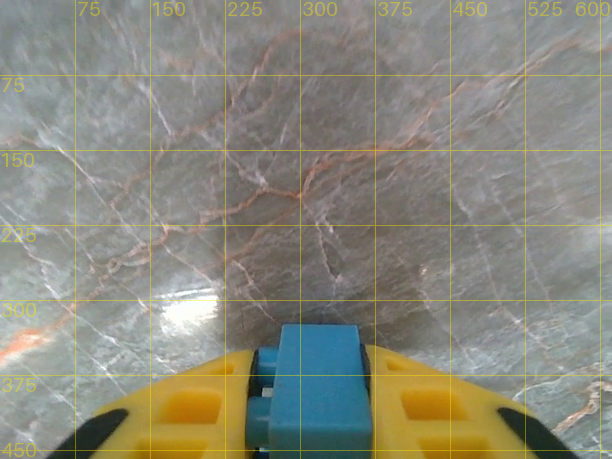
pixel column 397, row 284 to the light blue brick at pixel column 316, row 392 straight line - 1.3 inches
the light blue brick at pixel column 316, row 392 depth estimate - 2.9 inches
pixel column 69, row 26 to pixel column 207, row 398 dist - 3.1 inches
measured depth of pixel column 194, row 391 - 2.8 inches
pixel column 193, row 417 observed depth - 2.8 inches
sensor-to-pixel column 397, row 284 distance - 3.7 inches
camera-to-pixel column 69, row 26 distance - 3.0 inches
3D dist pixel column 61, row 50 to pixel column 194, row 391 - 2.9 inches
